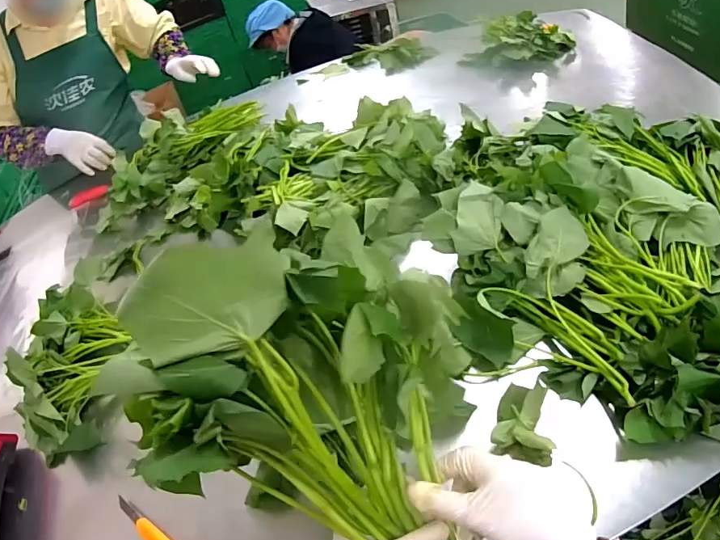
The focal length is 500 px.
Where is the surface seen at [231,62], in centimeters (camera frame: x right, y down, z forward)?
(-70.9, -113.2, 246.1)

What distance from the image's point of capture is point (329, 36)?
6.645ft

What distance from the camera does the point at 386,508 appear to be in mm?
333

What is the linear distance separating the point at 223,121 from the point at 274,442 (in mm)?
914

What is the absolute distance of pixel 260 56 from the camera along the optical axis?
2.462 metres

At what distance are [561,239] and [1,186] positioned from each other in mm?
1845

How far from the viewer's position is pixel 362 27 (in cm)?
303.4

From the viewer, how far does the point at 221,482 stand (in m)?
0.553

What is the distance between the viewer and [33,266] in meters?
1.063

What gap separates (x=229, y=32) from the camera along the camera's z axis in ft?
7.678

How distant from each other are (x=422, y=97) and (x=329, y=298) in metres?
1.038

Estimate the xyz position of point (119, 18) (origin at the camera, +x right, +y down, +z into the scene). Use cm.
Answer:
(-67.6, -71.4, 113.1)

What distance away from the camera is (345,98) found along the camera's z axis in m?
1.164

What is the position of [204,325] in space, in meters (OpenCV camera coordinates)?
(-0.101, 0.034, 0.310)

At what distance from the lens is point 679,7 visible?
2.010 meters
